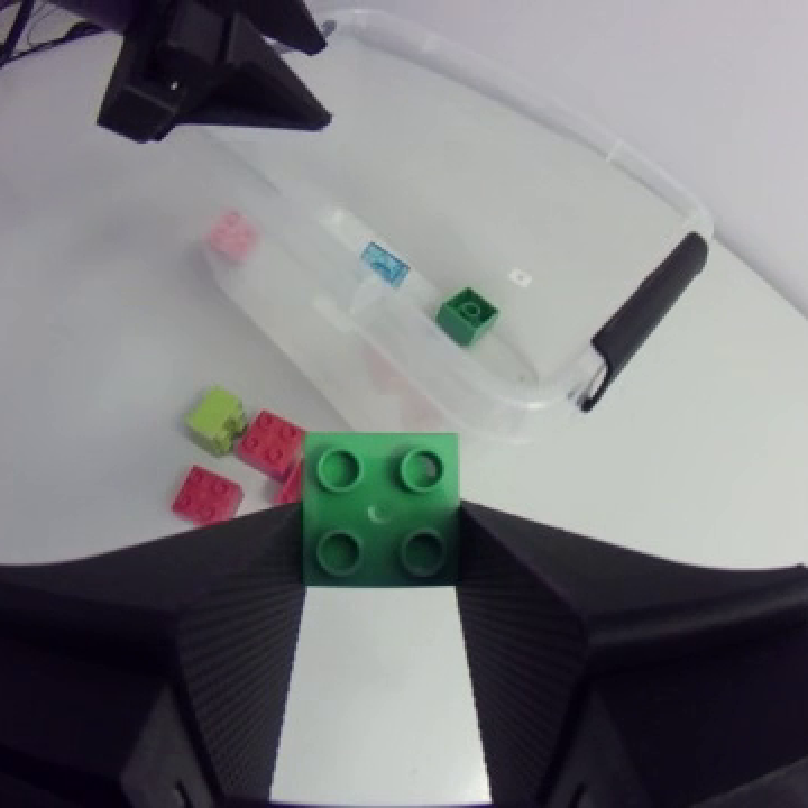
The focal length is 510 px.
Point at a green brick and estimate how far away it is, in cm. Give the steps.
Location: (380, 479)
Opposite edges: (381, 434), (381, 586)
Apparent size = 586 − 434 = 152 px
Real size ≈ 3.0 cm
Distance = focal length × real size ÷ apparent size = 510 × 3.0 ÷ 152 = 10.1 cm
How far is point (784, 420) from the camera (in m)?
0.38
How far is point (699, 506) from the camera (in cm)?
32.7
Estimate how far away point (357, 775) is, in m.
0.22
